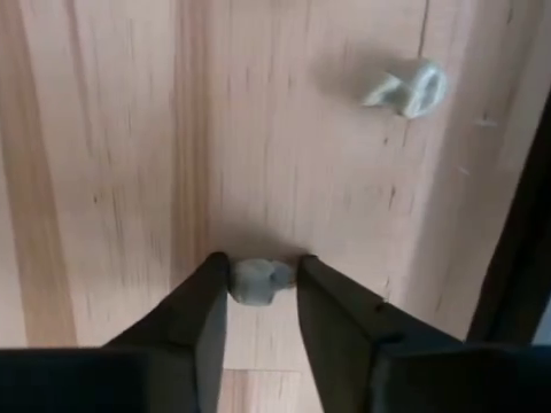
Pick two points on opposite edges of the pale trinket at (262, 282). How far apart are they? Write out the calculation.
Physical size ~ 1.1 cm
Opposite edges: (262, 258), (262, 305)
Size in the image = 305 - 258 = 47 px
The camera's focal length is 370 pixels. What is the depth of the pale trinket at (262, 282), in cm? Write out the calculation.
Depth = focal length * physical size / size in the image = 370 * 1.1 / 47 = 8.7 cm
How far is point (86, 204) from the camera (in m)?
0.085
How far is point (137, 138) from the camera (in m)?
0.081
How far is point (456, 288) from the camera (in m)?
0.089
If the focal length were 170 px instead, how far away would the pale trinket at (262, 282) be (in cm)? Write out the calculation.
Depth = focal length * physical size / size in the image = 170 * 1.1 / 47 = 4.0 cm
